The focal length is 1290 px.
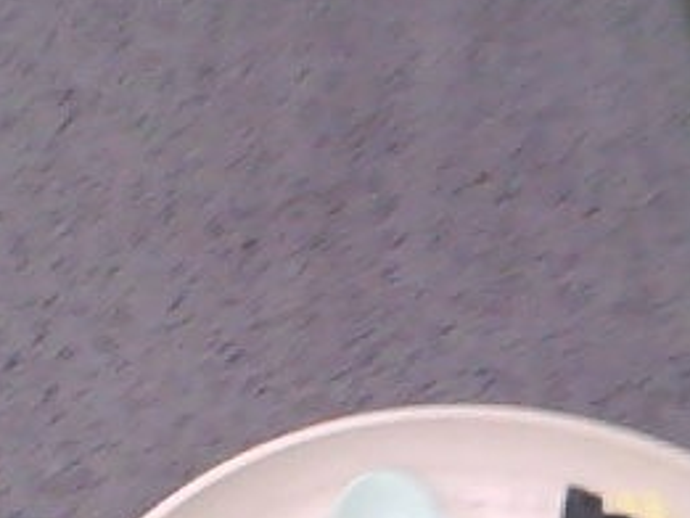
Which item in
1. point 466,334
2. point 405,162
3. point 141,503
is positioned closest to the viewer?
point 141,503

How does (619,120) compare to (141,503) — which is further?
(619,120)

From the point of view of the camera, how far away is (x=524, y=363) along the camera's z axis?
1.090ft

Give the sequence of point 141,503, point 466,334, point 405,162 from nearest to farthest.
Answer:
point 141,503
point 466,334
point 405,162

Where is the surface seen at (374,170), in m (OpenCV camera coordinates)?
(0.008, -0.025, 0.373)

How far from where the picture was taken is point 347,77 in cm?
39.8

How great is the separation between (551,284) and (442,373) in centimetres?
4.3

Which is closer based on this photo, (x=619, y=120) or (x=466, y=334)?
(x=466, y=334)

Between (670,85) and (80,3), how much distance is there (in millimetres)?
186

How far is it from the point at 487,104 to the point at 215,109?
8.2 centimetres

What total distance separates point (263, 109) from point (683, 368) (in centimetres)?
14.2

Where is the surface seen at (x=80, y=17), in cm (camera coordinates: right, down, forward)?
(-8.3, -7.6, 40.9)

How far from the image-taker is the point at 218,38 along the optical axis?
0.41 meters

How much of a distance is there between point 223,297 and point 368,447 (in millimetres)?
71

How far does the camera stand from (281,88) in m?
0.39

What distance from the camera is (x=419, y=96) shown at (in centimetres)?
39.5

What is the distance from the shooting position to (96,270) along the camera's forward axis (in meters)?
0.34

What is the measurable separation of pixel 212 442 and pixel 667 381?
116mm

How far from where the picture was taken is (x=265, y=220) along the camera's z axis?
357 mm

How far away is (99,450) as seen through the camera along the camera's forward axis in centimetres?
30.7

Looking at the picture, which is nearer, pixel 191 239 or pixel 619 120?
pixel 191 239

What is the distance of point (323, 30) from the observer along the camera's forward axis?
41.2 cm

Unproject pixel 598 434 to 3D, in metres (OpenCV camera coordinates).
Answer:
(0.056, 0.039, 0.286)
